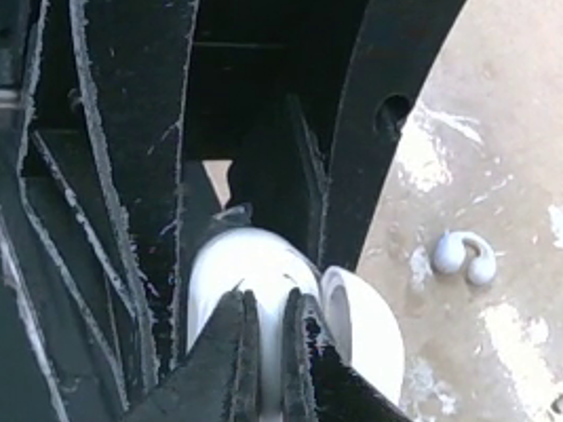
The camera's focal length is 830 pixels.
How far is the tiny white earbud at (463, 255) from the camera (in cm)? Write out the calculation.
Real span ≈ 2.8 cm
Opposite edges: (437, 246), (496, 268)
Span in pixels = √((496 − 437)² + (268 − 246)²) = 63 px
Depth = focal length × real span / span in pixels = 830 × 2.8 / 63 = 36.9 cm
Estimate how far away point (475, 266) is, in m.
0.369
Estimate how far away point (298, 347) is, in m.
0.112
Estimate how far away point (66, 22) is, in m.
0.150
